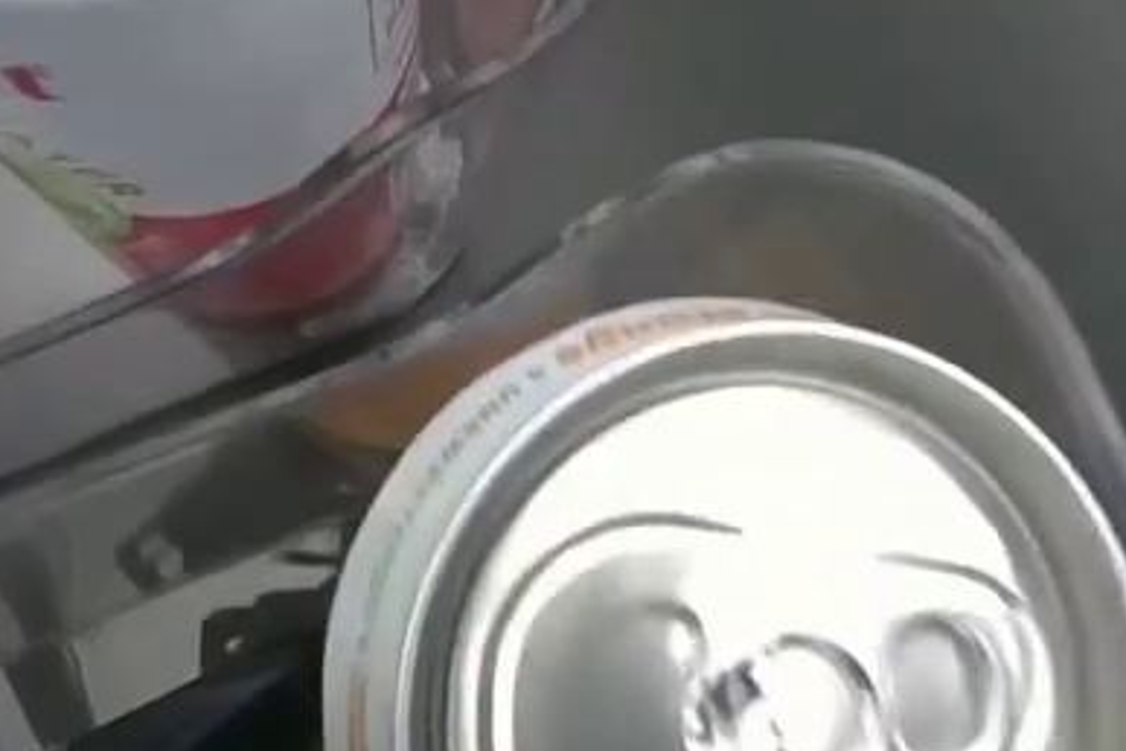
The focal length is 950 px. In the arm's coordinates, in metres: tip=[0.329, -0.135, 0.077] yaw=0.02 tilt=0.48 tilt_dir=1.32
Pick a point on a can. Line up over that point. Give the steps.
Can: pixel (743, 694)
Where the gripper would land: (673, 655)
Gap right in the image ≈ -0.003 m
Gap up in the image ≈ -0.001 m
Image right, in the arm's axes = (cos(yaw), sin(yaw)) = (cos(0.02), sin(0.02)) = (1.000, 0.020)
Image up, in the arm's axes = (-sin(yaw), cos(yaw)) = (-0.020, 1.000)
Move = gap right × image right + gap up × image up = -0.003 × (1.000, 0.020) + (-0.001) × (-0.020, 1.000) = (-0.003, -0.001) m
Goal = tip + move = (0.329, -0.135) + (-0.003, -0.001) = (0.326, -0.136) m
Length of the move = √((-0.003)² + (-0.001)²) = 0.003 m
Lined up to begin with (within 0.02 m)? 0.003 < 0.02, so yes
